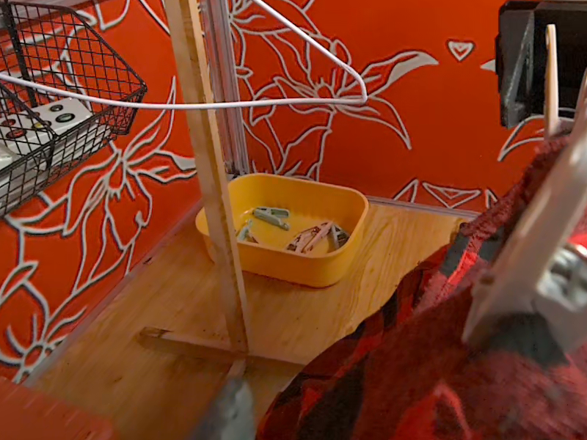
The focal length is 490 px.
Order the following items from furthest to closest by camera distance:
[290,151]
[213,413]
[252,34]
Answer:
[290,151] > [252,34] > [213,413]

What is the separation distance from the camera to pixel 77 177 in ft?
2.35

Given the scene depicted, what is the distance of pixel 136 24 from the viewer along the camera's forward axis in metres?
0.74

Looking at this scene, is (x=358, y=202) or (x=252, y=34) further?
(x=252, y=34)

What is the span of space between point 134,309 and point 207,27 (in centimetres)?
44.8

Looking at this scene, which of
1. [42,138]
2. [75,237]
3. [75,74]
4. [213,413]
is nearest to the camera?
[213,413]

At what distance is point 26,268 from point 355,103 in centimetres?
52.6

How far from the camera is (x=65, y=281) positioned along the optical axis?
0.74 metres

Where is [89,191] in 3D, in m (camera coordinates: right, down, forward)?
(-0.272, -0.044, 0.742)

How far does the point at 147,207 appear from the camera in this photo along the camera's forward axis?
85.6 centimetres

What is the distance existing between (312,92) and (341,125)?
0.08 meters

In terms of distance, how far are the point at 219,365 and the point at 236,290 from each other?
4.90 inches

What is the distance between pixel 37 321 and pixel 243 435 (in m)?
0.70

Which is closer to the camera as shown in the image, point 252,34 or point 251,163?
point 252,34

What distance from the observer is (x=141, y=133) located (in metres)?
0.80

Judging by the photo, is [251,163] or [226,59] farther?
[251,163]

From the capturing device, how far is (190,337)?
669mm

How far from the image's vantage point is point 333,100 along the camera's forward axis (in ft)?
2.92

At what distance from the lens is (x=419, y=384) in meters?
0.09

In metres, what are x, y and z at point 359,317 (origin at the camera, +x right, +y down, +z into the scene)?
(0.093, 0.118, 0.687)

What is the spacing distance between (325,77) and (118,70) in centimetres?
34.0

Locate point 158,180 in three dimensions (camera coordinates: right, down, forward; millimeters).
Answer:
(-215, -69, 866)

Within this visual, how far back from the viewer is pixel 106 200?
2.536ft
